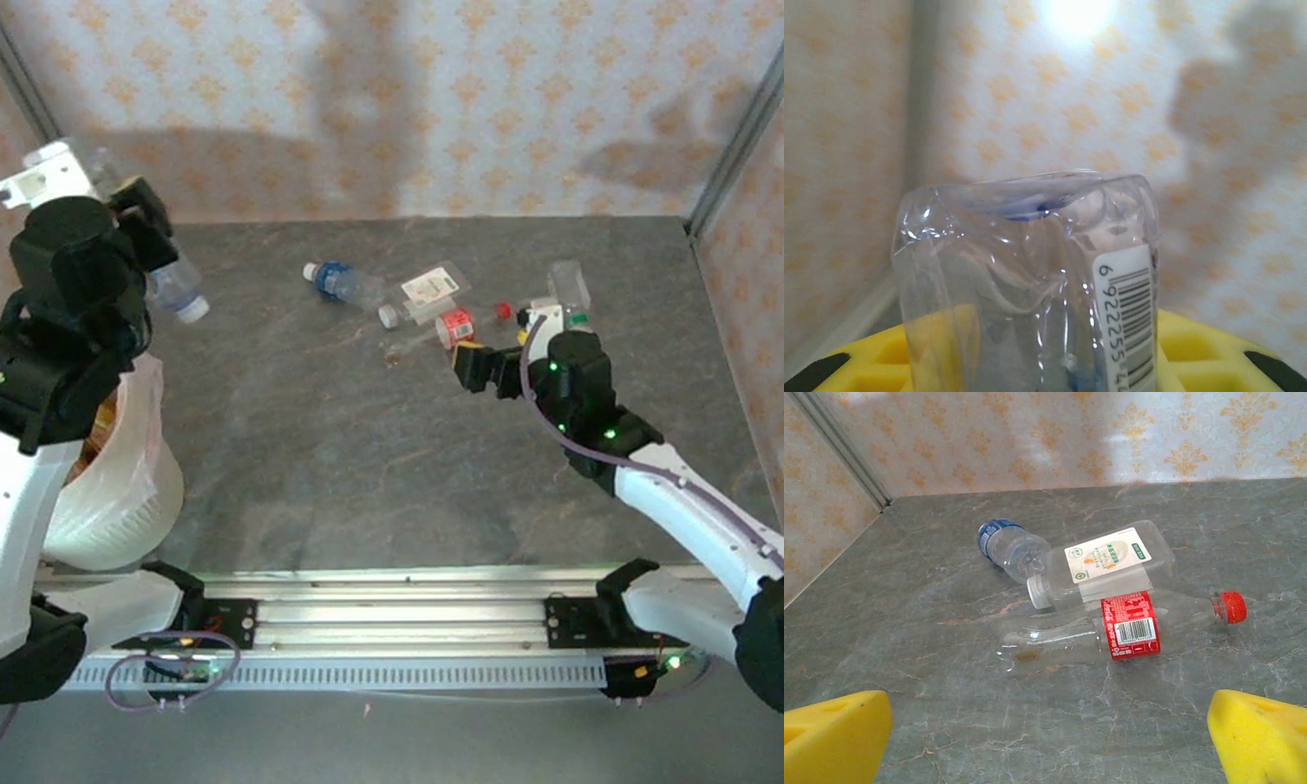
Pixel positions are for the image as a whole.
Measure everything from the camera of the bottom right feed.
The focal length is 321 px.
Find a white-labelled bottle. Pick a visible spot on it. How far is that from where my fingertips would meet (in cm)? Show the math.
Where the fingertips would meet: at (1050, 705), depth ~ 9.3 cm
White-labelled bottle: at (1108, 562), depth ~ 35.5 cm
Forward = object depth - fingertip depth = 35.5 - 9.3 = 26.2 cm
Right of the fingertips ~ 6.5 cm
Down from the fingertips ~ -6.1 cm
Straight-line distance = sqrt(forward**2 + right**2 + down**2) = sqrt(26.2**2 + 6.5**2 + (-6.1)**2) = 27.7 cm
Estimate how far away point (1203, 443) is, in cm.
44.7
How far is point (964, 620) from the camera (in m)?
0.429
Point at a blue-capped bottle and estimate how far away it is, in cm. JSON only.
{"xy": [1007, 546], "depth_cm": 39.7}
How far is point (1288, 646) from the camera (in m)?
0.290
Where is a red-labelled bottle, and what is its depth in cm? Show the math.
Pixel: (1127, 628)
Edges: (1000, 645), (1246, 608)
Size in the image = sqrt((1246 - 1000)**2 + (645 - 608)**2) = 249 px
Real size ~ 24.2 cm
Depth = focal length * real size / size in the image = 321 * 24.2 / 249 = 31.2 cm
